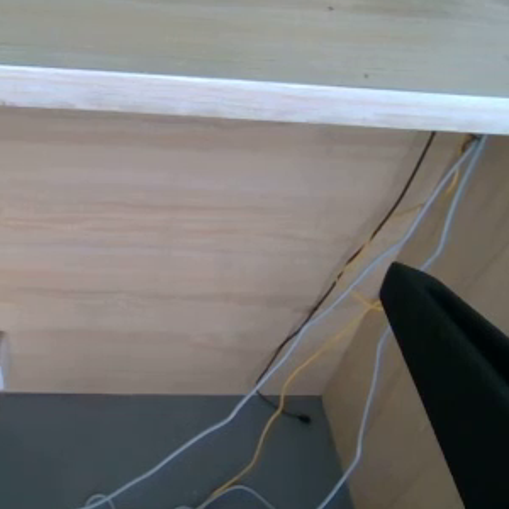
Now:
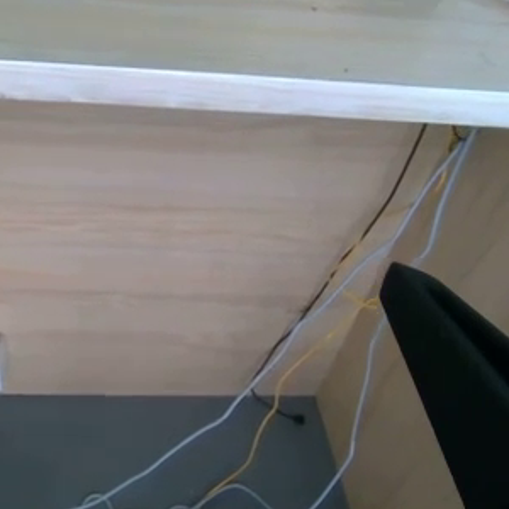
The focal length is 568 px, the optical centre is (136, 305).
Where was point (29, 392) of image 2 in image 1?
[33, 391]
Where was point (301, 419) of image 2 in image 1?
[306, 420]
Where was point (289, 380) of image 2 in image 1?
[295, 381]
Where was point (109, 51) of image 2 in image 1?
[116, 55]
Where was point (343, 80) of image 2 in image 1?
[365, 87]
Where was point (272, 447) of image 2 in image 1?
[277, 448]
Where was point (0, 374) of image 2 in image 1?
[3, 373]
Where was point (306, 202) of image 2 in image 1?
[314, 202]
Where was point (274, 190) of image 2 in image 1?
[282, 190]
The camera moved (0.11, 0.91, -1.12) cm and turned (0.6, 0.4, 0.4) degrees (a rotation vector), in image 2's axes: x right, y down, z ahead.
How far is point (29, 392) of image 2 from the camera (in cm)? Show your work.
In image 1: (33, 391)
Lens distortion: small
Without the rotation = (33, 391) rotated by (-0.6, -0.4, -0.4) degrees = (29, 398)
Disparity in y = 398 - 392 = 6 px, too small to triangulate
Estimated depth: about 123.6 cm
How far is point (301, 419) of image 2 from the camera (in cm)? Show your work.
In image 1: (306, 420)
Lens distortion: small
Without the rotation = (306, 420) rotated by (-0.6, -0.4, -0.4) degrees = (303, 425)
Disparity in y = 425 - 419 = 6 px, too small to triangulate
Estimated depth: about 125.0 cm
